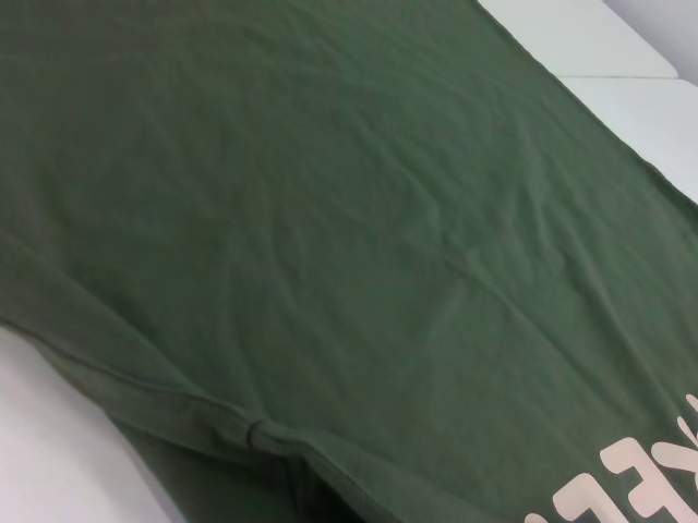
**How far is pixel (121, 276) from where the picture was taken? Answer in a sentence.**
It's about 24.6cm away.

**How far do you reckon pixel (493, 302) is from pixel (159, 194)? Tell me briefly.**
roughly 16.7cm

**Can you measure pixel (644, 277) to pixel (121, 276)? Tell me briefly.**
31.3cm or so.

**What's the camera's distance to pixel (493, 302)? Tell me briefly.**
Approximately 33.0cm.

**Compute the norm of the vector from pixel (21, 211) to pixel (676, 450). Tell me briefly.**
~30.4cm

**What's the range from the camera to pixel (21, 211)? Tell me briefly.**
Estimated at 24.5cm.

